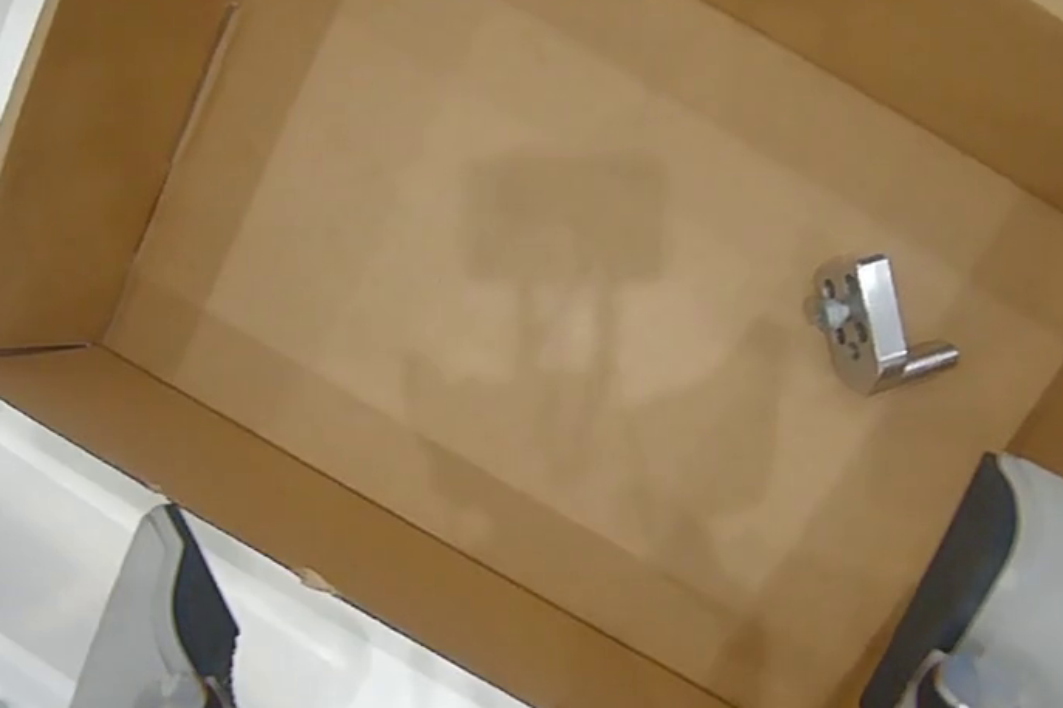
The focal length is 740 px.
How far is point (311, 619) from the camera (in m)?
0.287
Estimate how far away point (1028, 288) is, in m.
0.243
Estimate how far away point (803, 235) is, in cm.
24.4
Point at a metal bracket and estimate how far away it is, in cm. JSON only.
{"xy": [876, 326], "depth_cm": 22.3}
